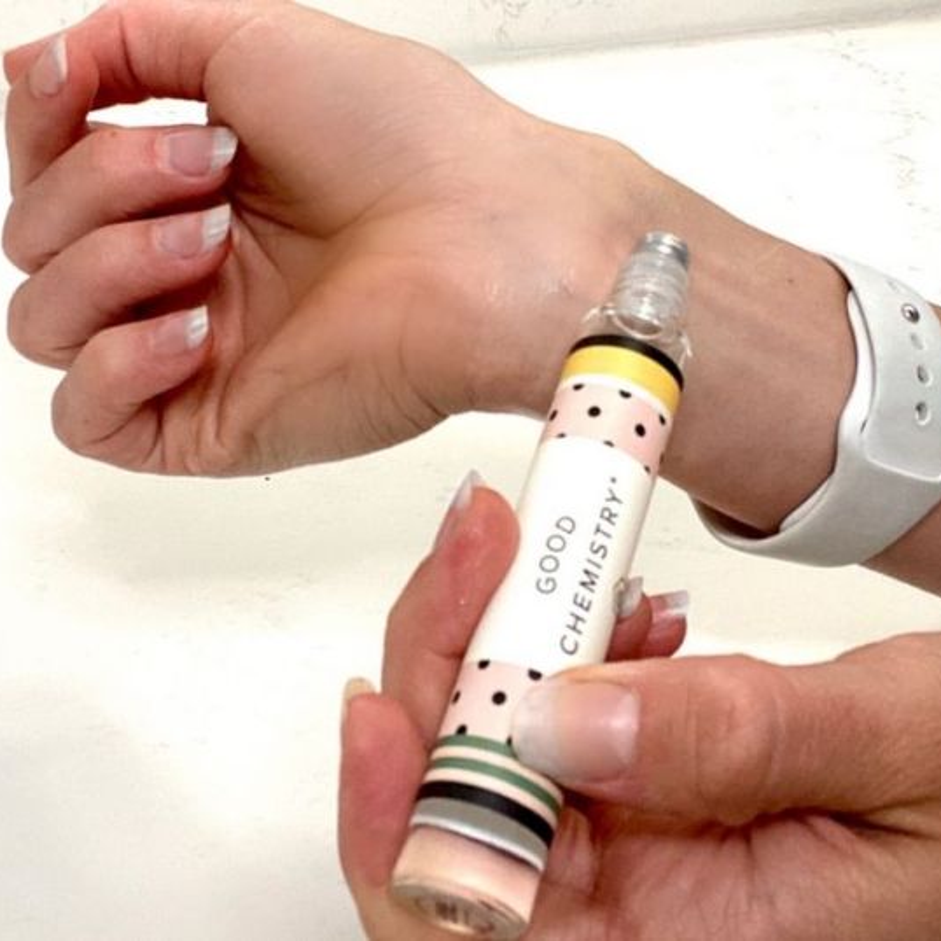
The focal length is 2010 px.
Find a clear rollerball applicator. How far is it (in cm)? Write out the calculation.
Pixel: (551, 602)
Opposite edges: (445, 926), (670, 236)
Apparent span = √((670 - 445)² + (926 - 236)²) = 726 px
True span ≈ 8.3 cm
Depth = focal length · true span / apparent span = 2010 · 8.3 / 726 = 23.0 cm
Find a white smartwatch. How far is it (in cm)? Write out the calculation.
Pixel: (875, 434)
Opposite edges: (824, 564), (927, 305)
Apparent span = √((927 - 824)² + (564 - 305)²) = 279 px
True span ≈ 4.5 cm
Depth = focal length · true span / apparent span = 2010 · 4.5 / 279 = 32.4 cm
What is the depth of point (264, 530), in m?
0.393
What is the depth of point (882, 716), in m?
0.235
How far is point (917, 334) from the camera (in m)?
0.328
